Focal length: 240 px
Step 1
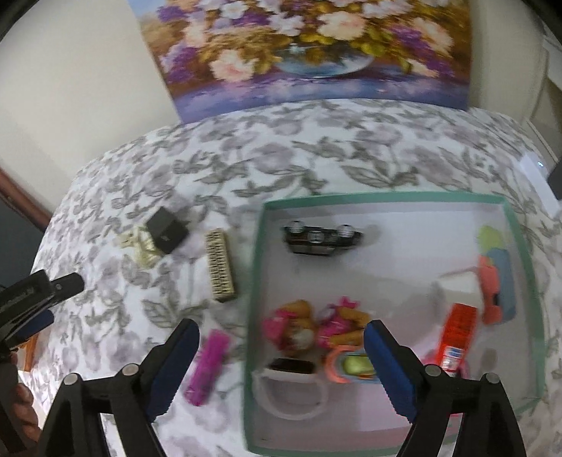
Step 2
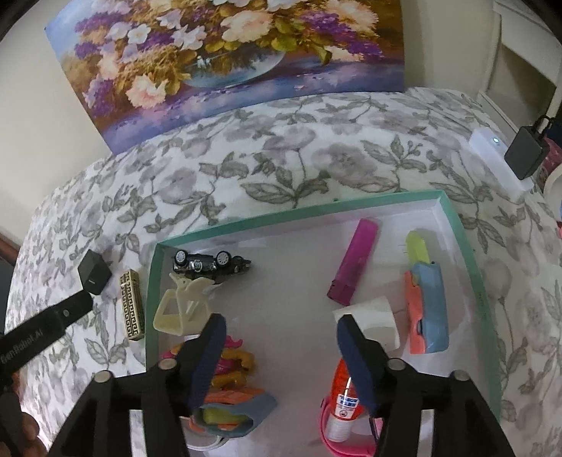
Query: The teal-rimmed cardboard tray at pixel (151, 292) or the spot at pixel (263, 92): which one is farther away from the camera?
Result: The spot at pixel (263, 92).
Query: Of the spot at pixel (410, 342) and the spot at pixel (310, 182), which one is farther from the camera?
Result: The spot at pixel (310, 182).
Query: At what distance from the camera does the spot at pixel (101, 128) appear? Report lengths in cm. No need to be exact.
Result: ~36 cm.
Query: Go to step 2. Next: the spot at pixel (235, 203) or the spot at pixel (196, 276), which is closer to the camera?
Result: The spot at pixel (196, 276).
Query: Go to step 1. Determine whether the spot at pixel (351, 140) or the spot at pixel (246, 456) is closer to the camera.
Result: The spot at pixel (246, 456).
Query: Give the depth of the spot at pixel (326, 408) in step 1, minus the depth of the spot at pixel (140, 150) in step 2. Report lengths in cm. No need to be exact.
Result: -23 cm.
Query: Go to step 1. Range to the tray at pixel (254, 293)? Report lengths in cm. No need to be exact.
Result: ~20 cm.
